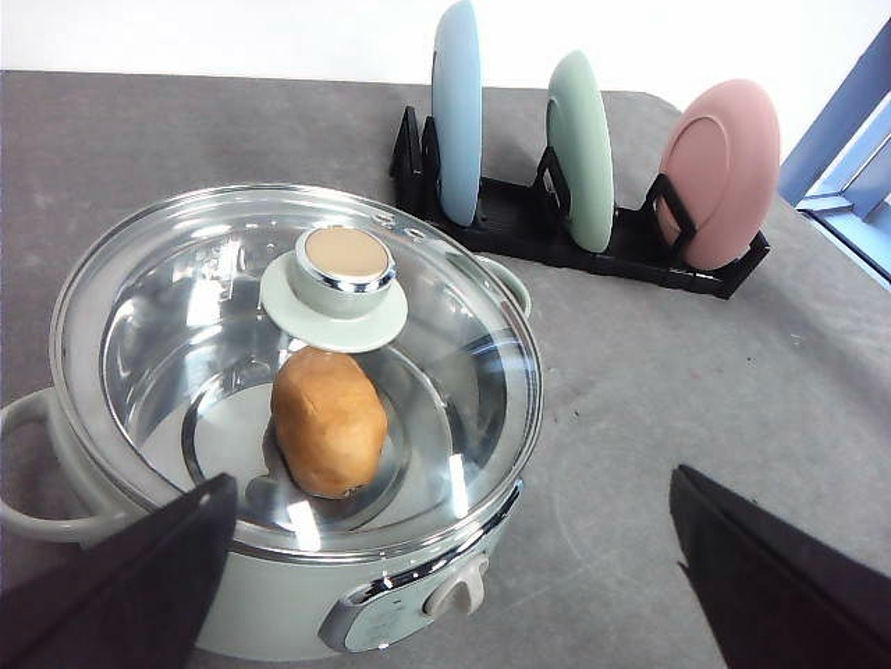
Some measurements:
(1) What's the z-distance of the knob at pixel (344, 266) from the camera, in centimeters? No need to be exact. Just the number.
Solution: 28
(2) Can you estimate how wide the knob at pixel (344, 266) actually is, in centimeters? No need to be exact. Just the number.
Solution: 7
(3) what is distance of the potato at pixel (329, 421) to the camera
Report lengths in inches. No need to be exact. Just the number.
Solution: 13
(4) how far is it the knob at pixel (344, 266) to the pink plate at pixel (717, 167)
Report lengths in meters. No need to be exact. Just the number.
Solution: 0.51
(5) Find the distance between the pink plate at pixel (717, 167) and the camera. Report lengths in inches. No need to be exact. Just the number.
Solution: 26
